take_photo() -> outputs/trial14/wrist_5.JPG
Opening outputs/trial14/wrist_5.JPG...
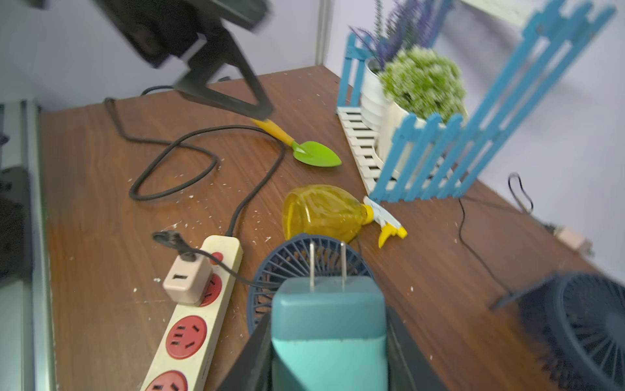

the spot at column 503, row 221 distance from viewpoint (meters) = 0.42
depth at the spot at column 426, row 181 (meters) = 0.42
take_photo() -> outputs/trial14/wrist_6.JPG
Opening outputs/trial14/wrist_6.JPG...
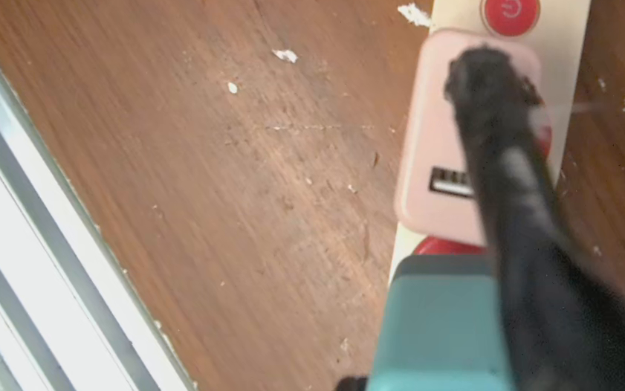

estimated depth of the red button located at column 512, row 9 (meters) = 0.14
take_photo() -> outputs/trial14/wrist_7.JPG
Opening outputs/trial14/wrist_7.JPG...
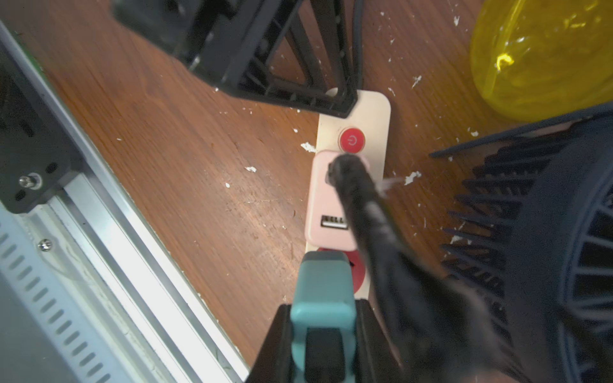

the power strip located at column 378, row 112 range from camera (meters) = 0.15
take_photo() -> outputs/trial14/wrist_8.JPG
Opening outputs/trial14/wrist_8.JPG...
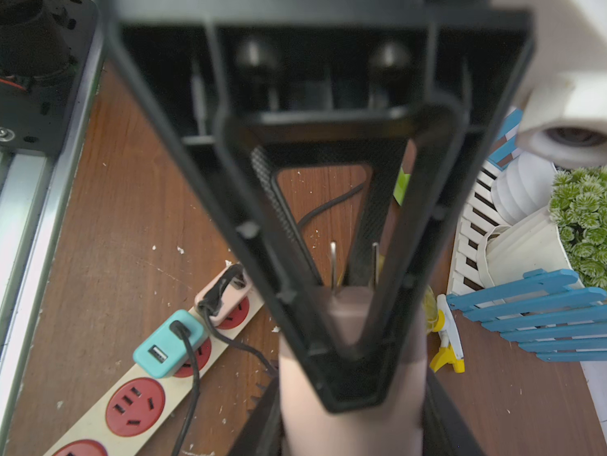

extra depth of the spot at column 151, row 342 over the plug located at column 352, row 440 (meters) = 0.14
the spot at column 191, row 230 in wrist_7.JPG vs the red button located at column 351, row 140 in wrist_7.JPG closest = red button located at column 351, row 140 in wrist_7.JPG
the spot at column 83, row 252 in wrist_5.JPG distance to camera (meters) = 0.30
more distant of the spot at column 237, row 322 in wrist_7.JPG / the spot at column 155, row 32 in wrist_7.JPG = spot at column 237, row 322 in wrist_7.JPG
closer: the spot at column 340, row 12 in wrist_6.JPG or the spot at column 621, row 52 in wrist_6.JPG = spot at column 621, row 52 in wrist_6.JPG
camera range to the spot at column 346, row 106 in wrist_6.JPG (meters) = 0.18
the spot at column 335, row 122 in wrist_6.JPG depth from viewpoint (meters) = 0.18
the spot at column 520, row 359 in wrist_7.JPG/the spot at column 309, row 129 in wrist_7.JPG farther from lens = spot at column 309, row 129 in wrist_7.JPG
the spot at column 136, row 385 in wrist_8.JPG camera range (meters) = 0.24
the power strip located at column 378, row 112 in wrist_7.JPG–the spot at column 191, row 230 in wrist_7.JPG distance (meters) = 0.17
